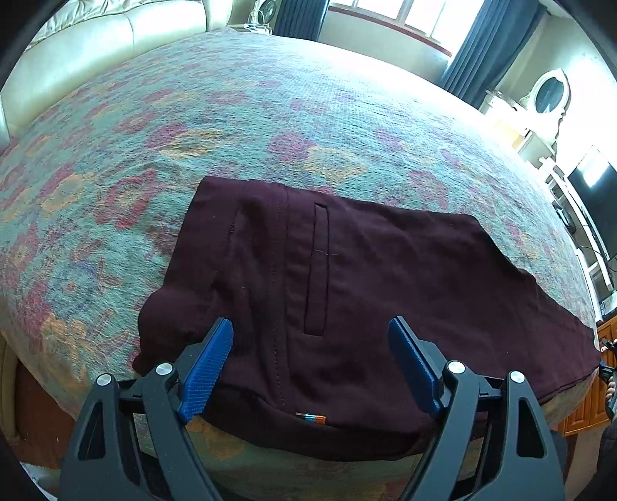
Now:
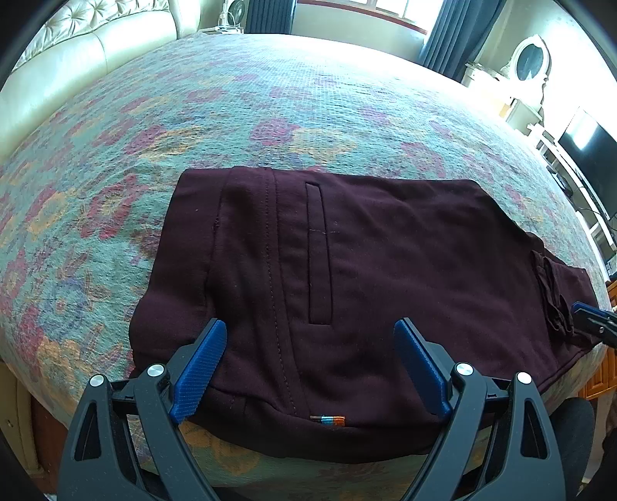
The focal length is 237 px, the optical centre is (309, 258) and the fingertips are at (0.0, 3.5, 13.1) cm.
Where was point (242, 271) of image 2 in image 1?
[249, 278]
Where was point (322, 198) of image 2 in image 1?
[329, 220]
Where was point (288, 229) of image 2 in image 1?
[294, 246]
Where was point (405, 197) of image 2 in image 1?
[404, 227]
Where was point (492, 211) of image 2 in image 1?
[485, 247]
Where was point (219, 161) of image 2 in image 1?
[236, 170]
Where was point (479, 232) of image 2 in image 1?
[469, 266]
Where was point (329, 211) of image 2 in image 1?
[333, 234]
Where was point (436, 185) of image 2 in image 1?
[436, 217]
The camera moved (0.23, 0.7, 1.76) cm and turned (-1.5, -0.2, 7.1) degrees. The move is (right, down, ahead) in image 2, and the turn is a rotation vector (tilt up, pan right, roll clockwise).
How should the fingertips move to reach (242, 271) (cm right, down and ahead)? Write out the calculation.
In image 1: (249, 278)
Lens distortion: too large to triangulate
Estimated depth ≈ 12.5 cm
Right of the camera = (x - centre x) · depth / focal length = (242 - 309) · 12.5 / 237 = -3.5 cm
Down from the camera = (y - centre y) · depth / focal length = (271 - 258) · 12.5 / 237 = 0.7 cm
Offset = (right, down, depth) - fingertips = (-3.5, 0.7, 12.5) - (0.0, 3.5, 13.1) = (-3.5, -2.8, -0.6) cm
Between the fingers? no
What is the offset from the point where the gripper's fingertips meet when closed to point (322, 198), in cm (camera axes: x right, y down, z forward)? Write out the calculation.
In image 1: (329, 220)
Lens distortion: too large to triangulate
Estimated depth ≈ 16.6 cm
Right of the camera = (x - centre x) · depth / focal length = (322 - 309) · 16.6 / 237 = 0.9 cm
Down from the camera = (y - centre y) · depth / focal length = (198 - 258) · 16.6 / 237 = -4.2 cm
Offset = (right, down, depth) - fingertips = (0.9, -4.2, 16.6) - (0.0, 3.5, 13.1) = (0.9, -7.7, 3.5) cm
Between the fingers? no
